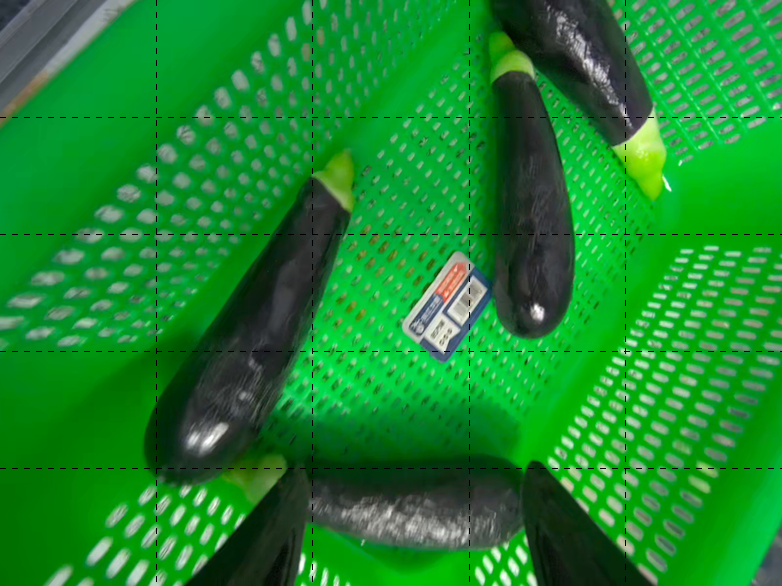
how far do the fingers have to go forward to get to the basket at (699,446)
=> 4.4 cm
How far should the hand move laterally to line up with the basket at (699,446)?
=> Right 13.4 cm
